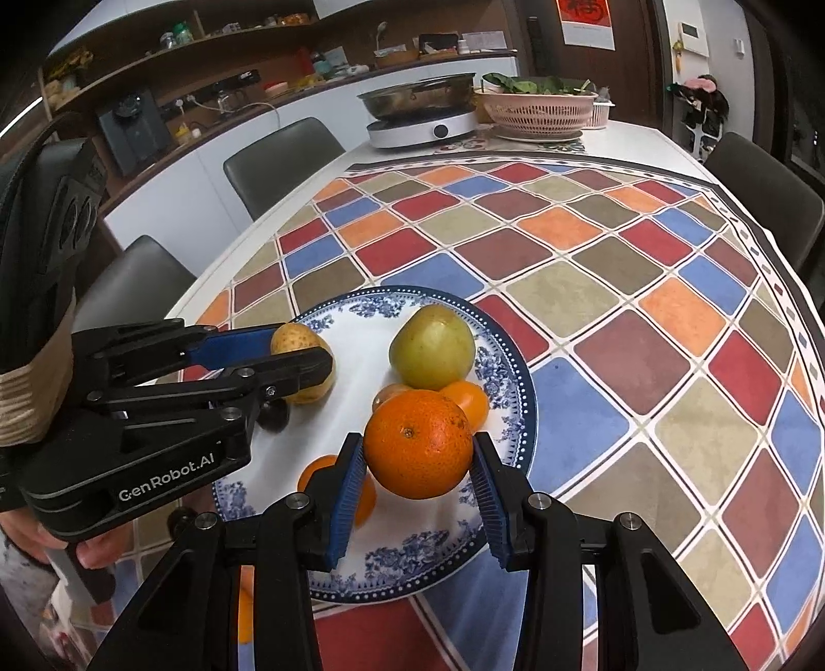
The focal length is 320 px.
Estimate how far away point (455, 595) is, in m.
0.119
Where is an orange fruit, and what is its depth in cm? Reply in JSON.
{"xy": [416, 436], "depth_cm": 10.1}
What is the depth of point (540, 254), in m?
0.257
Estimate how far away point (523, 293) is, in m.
0.231
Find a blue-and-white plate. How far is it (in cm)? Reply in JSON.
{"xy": [411, 543], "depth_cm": 13.2}
